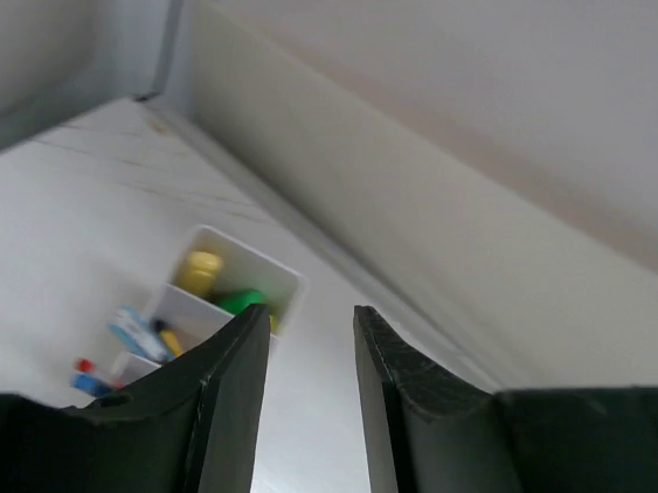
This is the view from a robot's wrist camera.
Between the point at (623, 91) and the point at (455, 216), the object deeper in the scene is the point at (455, 216).
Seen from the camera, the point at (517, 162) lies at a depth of 42cm.
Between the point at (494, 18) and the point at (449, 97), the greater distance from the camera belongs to the point at (449, 97).
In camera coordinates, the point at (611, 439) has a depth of 3cm.
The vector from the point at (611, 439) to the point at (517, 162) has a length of 42cm.
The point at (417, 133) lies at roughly 46cm from the camera.
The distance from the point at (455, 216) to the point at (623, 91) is 18cm.
